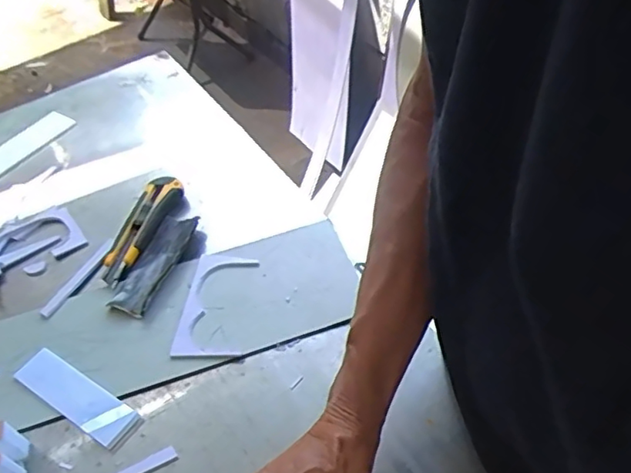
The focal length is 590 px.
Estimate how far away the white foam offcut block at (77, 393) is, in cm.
54.3
